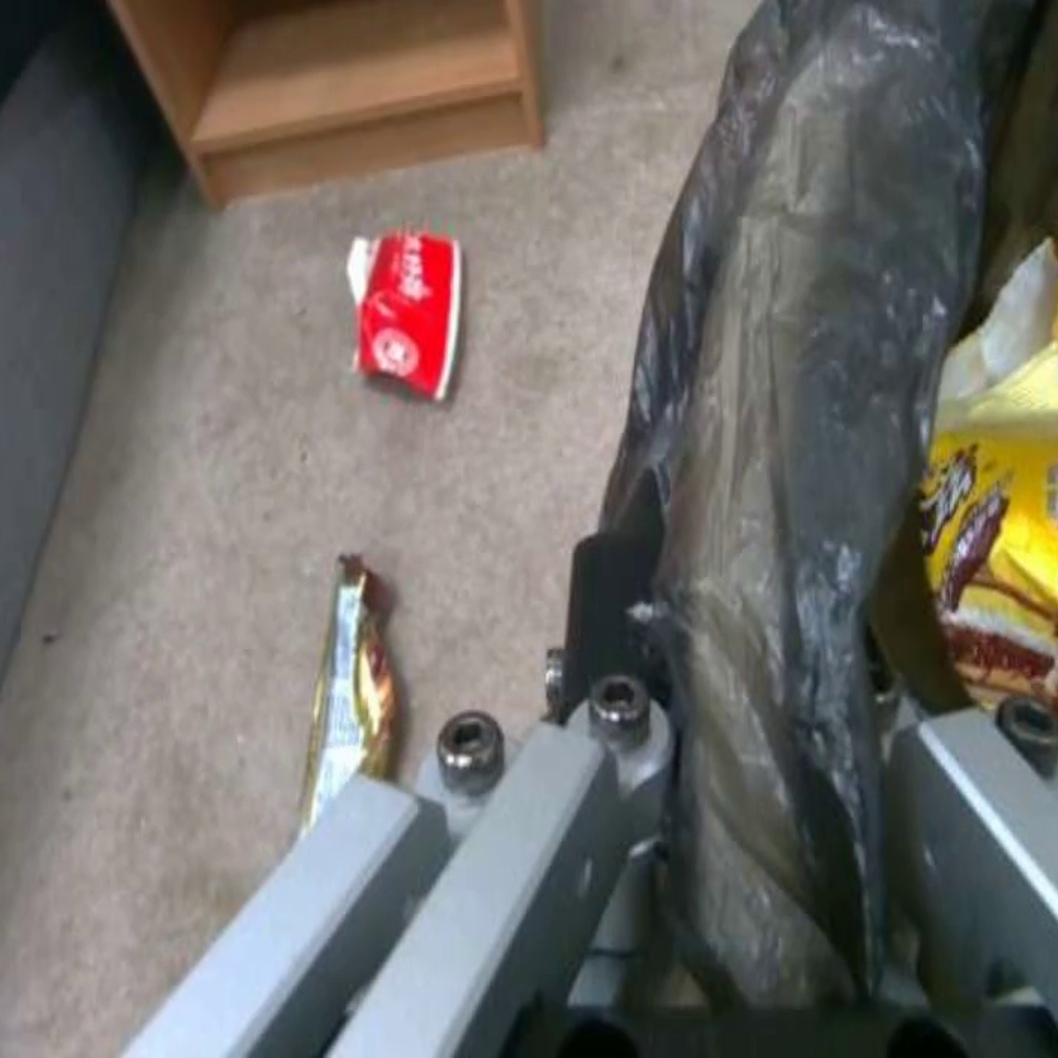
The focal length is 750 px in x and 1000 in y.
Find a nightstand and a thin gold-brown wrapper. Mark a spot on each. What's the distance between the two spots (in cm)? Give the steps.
Nightstand: pixel (358, 80), depth ≈ 85.6 cm
Thin gold-brown wrapper: pixel (355, 686), depth ≈ 56.0 cm
Offset across the image ≈ 48.8 cm
Depth offset = 85.6 − 56.0 = 29.6 cm
Straight-line distance = √(offset across the image² + depth offset²) = √(48.8² + 29.6²) = 57.1 cm
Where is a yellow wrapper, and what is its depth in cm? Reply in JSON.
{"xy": [1049, 534], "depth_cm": 22.9}
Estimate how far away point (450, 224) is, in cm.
82.6
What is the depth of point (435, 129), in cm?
86.0
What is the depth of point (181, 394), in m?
0.757
